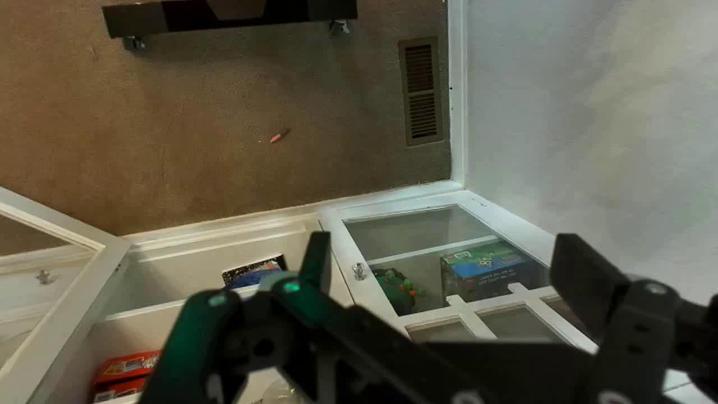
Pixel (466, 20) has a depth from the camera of 1.255 meters.
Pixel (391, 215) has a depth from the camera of 1.279 meters.
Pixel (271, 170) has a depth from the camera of 1.296 meters.
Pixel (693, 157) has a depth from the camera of 0.668 meters.
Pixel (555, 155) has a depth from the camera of 0.986 meters.
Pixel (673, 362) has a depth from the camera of 0.114 meters.
